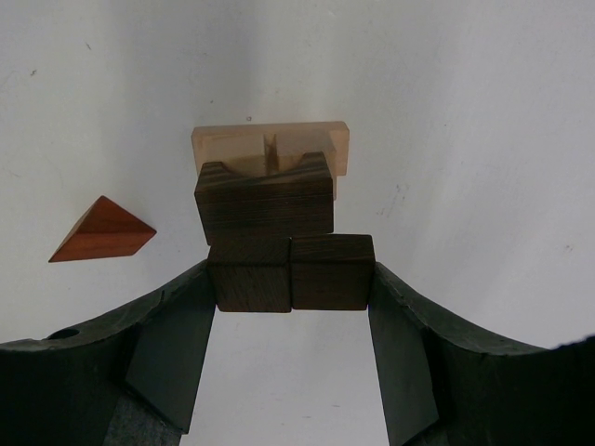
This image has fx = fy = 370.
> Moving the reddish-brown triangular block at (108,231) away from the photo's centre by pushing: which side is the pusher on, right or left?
right
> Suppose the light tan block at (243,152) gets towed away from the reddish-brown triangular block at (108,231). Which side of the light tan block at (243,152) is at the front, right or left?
right
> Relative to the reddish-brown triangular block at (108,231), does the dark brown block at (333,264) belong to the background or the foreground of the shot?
the foreground
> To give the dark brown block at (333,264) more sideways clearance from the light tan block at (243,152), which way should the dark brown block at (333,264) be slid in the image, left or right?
right
